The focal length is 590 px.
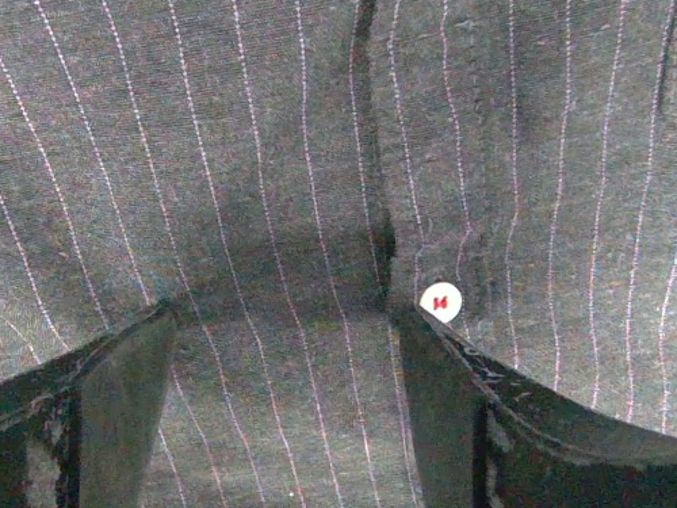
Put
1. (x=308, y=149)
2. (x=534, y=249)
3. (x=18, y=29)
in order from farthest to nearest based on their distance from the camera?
(x=534, y=249)
(x=308, y=149)
(x=18, y=29)

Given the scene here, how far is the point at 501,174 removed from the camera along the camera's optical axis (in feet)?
0.46

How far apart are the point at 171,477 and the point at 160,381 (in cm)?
4.3

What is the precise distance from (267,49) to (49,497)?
0.281ft

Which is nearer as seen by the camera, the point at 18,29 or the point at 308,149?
the point at 18,29

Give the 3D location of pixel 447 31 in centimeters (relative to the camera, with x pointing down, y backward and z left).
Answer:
(-4.5, -12.0, -2.2)

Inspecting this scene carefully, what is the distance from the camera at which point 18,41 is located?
10.5cm

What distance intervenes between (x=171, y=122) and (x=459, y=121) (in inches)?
2.45

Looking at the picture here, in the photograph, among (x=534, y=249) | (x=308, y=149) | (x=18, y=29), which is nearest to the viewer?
(x=18, y=29)

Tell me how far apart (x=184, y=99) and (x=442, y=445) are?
0.08 m

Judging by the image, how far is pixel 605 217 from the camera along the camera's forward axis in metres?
0.15

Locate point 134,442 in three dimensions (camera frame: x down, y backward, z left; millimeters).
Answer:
(38, -117, 42)

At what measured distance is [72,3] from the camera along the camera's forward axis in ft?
0.34

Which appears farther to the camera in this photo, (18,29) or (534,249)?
(534,249)

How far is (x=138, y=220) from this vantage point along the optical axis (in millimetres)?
128

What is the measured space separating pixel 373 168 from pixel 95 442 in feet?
0.26

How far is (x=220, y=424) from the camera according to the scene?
16.0cm

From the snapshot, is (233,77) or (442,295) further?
(442,295)

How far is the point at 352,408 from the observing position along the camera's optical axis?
0.16 meters

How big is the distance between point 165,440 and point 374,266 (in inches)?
2.97

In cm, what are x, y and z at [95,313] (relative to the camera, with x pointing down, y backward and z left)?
(1.4, -13.6, 5.8)

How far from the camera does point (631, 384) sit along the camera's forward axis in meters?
0.18

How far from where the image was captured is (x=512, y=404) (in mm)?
84
